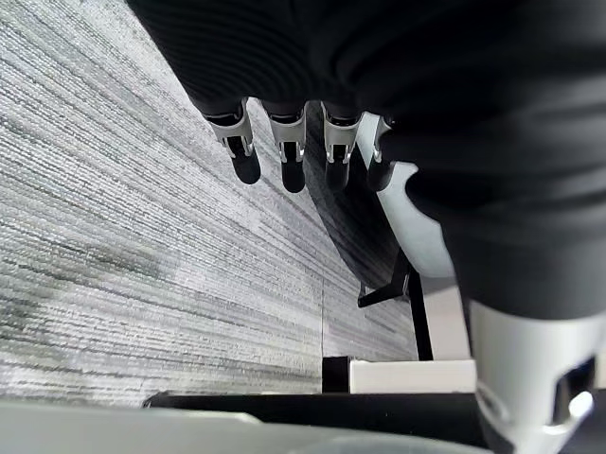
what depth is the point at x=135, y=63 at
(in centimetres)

approximately 44.2 centimeters

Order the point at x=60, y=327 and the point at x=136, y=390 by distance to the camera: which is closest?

the point at x=60, y=327

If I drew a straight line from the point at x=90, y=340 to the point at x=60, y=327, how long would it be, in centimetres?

approximately 3.2 centimeters

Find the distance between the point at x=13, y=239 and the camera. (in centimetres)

approximately 28.4 centimeters

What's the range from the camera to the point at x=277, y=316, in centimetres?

approximately 60.6 centimeters

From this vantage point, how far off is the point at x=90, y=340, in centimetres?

approximately 32.1 centimeters

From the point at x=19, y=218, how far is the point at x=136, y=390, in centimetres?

approximately 22.3 centimeters

